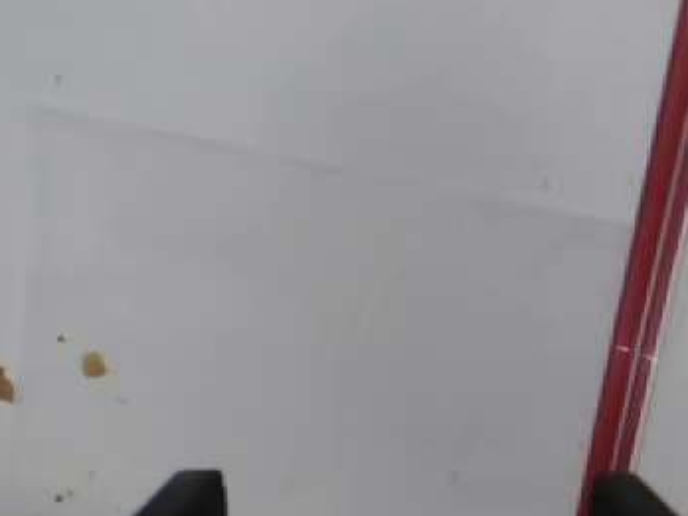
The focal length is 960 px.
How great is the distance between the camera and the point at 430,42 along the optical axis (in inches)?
8.30

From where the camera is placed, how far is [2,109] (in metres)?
0.223

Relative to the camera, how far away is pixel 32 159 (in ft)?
0.738

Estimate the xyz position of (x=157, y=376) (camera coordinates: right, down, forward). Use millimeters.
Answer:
(-45, 29, 237)

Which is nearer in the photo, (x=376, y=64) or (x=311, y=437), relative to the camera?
(x=376, y=64)

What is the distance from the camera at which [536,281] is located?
0.223 metres

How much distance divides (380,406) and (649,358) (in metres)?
0.066

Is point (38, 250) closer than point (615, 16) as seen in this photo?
No

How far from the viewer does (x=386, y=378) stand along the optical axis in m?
0.233

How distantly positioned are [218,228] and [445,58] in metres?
0.065

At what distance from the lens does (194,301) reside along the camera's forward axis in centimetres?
23.1

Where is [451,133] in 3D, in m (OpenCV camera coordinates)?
(0.024, -0.028, 0.216)

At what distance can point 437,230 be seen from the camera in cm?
22.2

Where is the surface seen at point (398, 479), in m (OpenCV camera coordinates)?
(0.014, 0.056, 0.240)

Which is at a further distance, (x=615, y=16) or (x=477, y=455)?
(x=477, y=455)

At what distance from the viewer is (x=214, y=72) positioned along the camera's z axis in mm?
216

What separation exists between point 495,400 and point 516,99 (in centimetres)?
7.3

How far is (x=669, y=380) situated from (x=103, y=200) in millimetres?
140

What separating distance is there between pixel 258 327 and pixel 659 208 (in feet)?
0.321

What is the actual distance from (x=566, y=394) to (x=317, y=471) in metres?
0.065

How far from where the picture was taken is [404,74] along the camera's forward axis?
0.699ft
